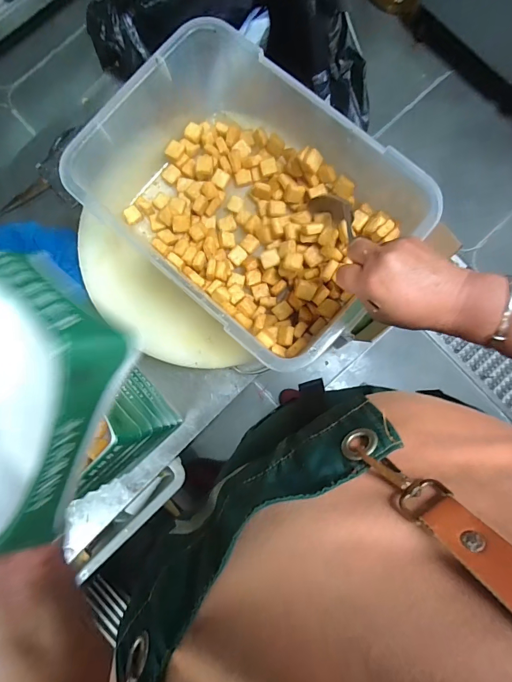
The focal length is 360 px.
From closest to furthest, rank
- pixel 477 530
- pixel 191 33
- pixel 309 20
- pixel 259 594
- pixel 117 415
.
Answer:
1. pixel 477 530
2. pixel 259 594
3. pixel 117 415
4. pixel 191 33
5. pixel 309 20

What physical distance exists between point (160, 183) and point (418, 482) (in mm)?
571

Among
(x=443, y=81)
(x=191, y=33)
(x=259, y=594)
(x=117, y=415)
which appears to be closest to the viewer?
(x=259, y=594)

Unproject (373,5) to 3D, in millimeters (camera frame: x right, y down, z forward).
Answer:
(480, -1378, 1491)

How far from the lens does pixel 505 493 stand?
0.571 ft

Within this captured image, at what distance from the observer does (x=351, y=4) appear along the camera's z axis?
148.7 centimetres

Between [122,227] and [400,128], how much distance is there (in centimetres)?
151.2

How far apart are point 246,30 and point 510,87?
1172mm

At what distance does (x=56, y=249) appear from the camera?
621 mm

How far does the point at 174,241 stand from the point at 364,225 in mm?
278

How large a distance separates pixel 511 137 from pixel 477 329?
1.605m

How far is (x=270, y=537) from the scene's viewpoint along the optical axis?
0.207m

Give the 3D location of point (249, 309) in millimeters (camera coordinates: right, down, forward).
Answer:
(-9, -45, 527)

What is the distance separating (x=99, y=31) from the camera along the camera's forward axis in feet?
1.910

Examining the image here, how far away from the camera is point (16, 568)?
246mm

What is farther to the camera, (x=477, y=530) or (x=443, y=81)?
(x=443, y=81)

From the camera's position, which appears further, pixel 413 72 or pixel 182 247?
pixel 413 72

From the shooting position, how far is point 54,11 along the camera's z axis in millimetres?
1496

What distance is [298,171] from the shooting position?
532mm

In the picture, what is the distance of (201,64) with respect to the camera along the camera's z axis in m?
0.514

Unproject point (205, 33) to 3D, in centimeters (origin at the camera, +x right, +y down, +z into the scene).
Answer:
(-6.5, -39.6, 46.9)

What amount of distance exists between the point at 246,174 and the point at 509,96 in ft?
4.636

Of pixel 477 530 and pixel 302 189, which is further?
pixel 302 189
